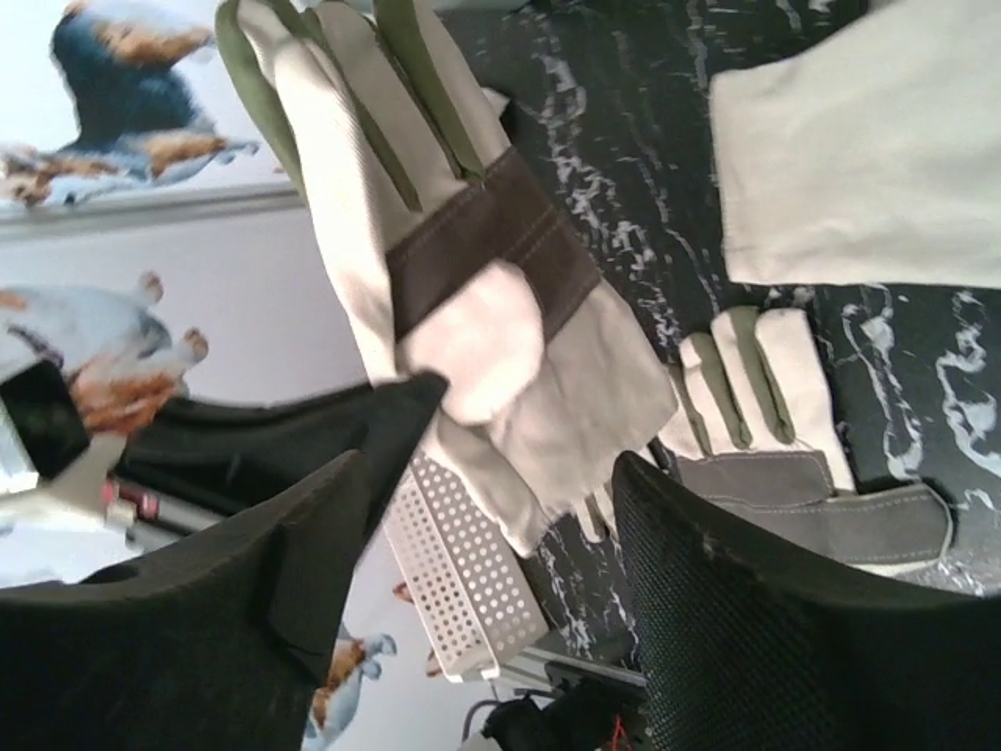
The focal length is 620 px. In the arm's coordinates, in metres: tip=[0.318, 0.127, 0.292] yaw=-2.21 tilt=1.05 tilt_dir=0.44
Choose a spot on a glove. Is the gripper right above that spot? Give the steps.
Glove: pixel (463, 280)
Spot straight below the gripper: (984, 291)
Offset right in the picture ≈ -0.108 m
Offset up in the picture ≈ 0.011 m
Picture right, in the arm's axes = (cos(yaw), sin(yaw)) = (cos(-2.21), sin(-2.21)) = (-0.597, -0.803)
Picture up, in the arm's axes = (-sin(yaw), cos(yaw)) = (0.803, -0.597)
Move = offset right × picture right + offset up × picture up = -0.108 × (-0.597, -0.803) + 0.011 × (0.803, -0.597) = (0.073, 0.080) m
New position = tip + move = (0.318, 0.127) + (0.073, 0.080) = (0.391, 0.207) m
Length of the move = √(0.073² + 0.080²) = 0.108 m
Lined up (within 0.02 m)? 0.108 ≥ 0.02, so no
